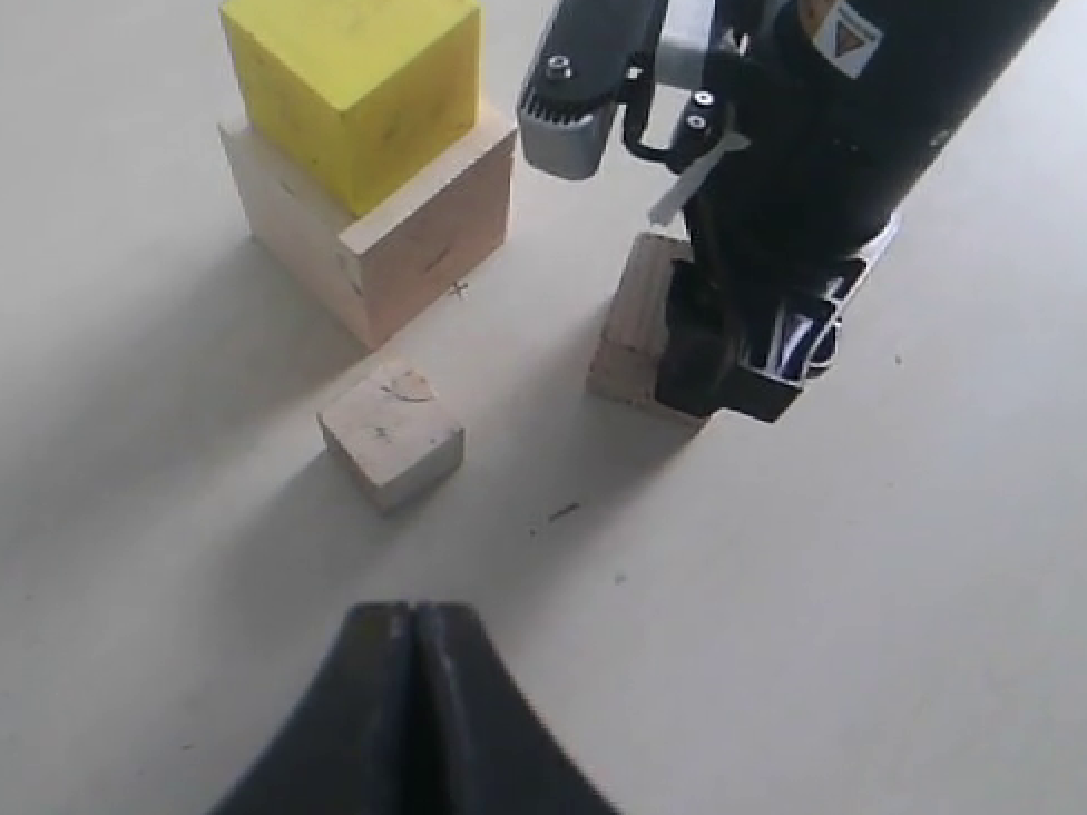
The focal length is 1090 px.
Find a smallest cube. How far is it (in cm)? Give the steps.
Position in the image: (393, 433)
Endpoints: (355, 385), (433, 485)
Span in the image = sqrt((433 - 355)^2 + (485 - 385)^2) = 127 px
Actual span ≈ 4.9 cm
Depth = focal length * actual span / span in the image = 1090 * 4.9 / 127 = 42.1 cm
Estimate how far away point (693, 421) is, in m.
0.43
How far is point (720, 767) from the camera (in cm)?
38.6
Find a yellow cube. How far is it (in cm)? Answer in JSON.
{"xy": [353, 41], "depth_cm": 34.1}
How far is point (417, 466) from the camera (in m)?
0.40
